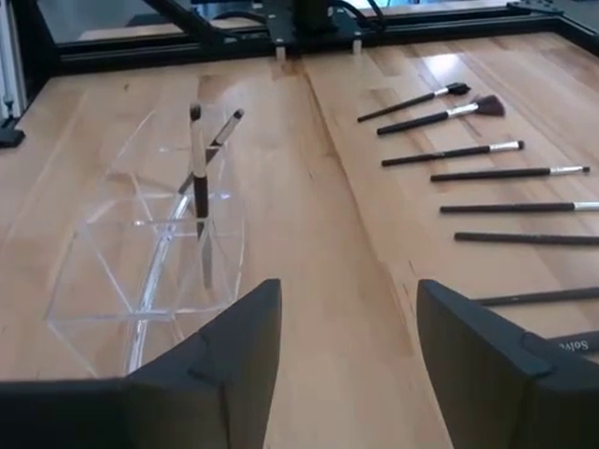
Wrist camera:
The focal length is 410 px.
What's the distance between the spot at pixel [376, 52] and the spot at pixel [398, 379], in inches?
18.5
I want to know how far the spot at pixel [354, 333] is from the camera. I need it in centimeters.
24.6
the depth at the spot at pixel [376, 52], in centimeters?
55.9
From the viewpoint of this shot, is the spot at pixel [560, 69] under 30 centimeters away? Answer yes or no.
no
